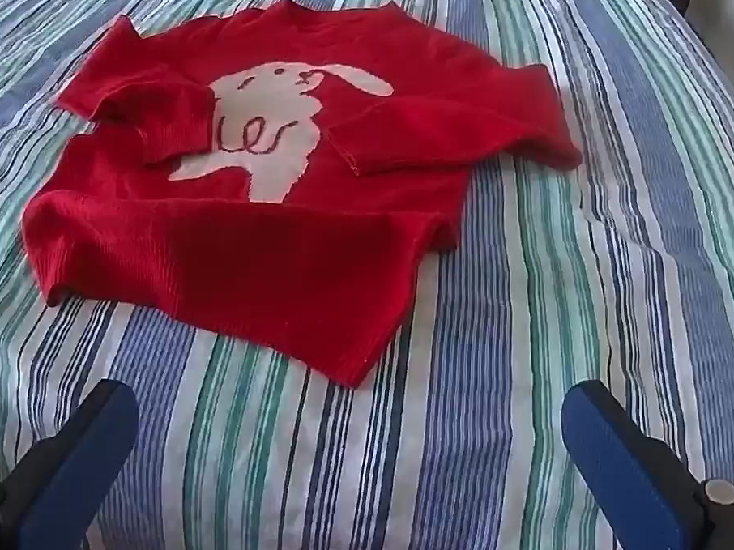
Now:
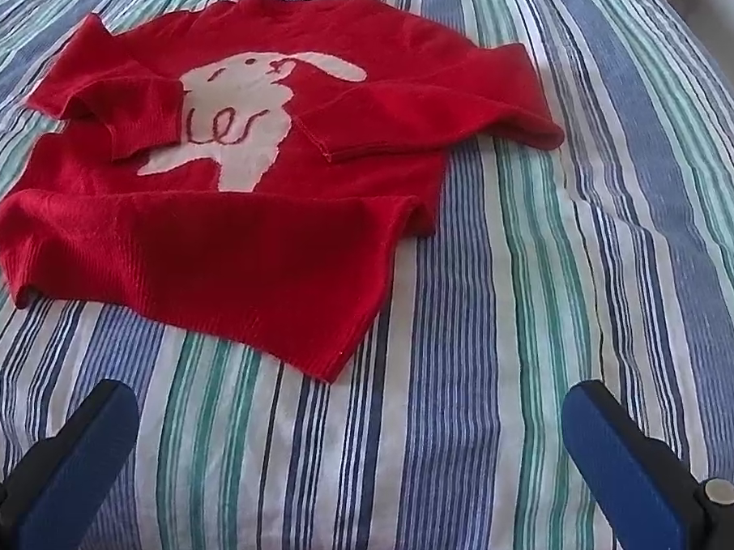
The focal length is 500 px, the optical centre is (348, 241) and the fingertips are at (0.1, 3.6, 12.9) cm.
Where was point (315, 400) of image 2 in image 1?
[339, 404]
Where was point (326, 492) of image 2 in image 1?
[346, 490]
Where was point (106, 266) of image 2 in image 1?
[139, 269]
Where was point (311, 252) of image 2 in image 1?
[339, 263]
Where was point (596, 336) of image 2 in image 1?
[605, 353]
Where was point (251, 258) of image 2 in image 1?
[281, 267]
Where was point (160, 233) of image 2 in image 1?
[192, 239]
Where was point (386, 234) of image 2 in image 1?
[411, 249]
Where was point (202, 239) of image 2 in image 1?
[232, 246]
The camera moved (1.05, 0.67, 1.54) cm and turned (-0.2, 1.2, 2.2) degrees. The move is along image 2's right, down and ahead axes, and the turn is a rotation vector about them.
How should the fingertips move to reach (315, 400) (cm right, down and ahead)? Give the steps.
Same point in image 1: (339, 404)
Lens distortion: small
With the camera's turn undone = (339, 404) rotated by (0.2, -1.2, -2.2) degrees = (335, 403)
Shift in x = 335 − 315 = 20 px
Pixels from centre = 335 − 348 = -13 px
Depth = (focal length × move right − pixels from centre × move ahead) ÷ shift = (500 × 1.05 − (-13) × 1.54) ÷ 20 = (525 − (-20.02)) ÷ 20 = 545.02 ÷ 20 = 27.3 cm
Right of the camera ≈ -1.8 cm
Down from the camera ≈ 9.0 cm
From the fingertips = (right, down, depth) − fingertips = (-1.8, 9.0, 27.3) − (0.1, 3.6, 12.9) = (-1.9, 5.4, 14.4) cm
Between the fingers? no
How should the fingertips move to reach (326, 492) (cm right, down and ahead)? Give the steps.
Same point in image 1: (346, 490)
Lens distortion: too large to triangulate
Depth ≈ 24.0 cm
Right of the camera ≈ -1.2 cm
Down from the camera ≈ 13.2 cm
From the fingertips = (right, down, depth) − fingertips = (-1.2, 13.2, 24.0) − (0.1, 3.6, 12.9) = (-1.3, 9.6, 11.1) cm
Between the fingers? no
